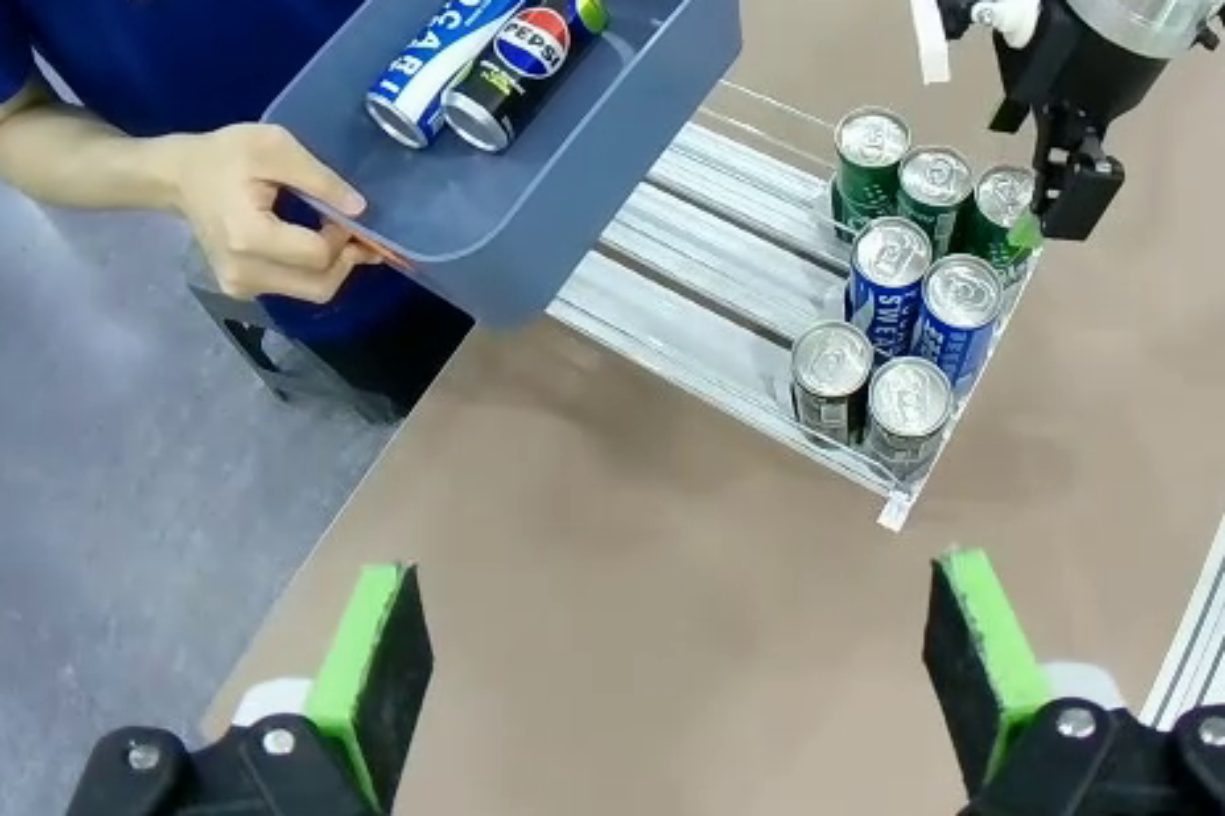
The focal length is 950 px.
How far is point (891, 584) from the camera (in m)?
0.637
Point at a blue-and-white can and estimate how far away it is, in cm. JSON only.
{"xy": [959, 291], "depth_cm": 57.6}
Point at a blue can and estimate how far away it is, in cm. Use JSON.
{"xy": [402, 101], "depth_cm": 56.4}
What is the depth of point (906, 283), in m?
0.583
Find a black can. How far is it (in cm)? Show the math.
Position in the image: (513, 75)
Endpoints: (497, 37), (556, 86)
Size in the image = √((556 - 497)² + (86 - 37)²) = 77 px
True size ≈ 4.8 cm
Depth = focal length · true size / size in the image = 950 · 4.8 / 77 = 59.2 cm
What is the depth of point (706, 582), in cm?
65.6
